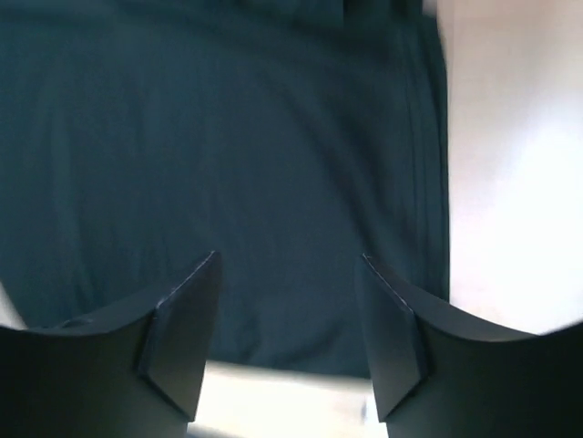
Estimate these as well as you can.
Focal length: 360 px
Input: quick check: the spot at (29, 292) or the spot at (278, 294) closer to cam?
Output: the spot at (278, 294)
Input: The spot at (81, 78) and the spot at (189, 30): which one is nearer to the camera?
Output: the spot at (189, 30)
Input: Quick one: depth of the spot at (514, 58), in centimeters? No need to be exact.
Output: 21 centimetres
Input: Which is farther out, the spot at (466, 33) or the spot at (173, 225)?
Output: the spot at (173, 225)
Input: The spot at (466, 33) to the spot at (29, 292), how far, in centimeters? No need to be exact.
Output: 56 centimetres
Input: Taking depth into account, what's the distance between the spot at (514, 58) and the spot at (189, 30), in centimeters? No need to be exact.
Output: 23 centimetres
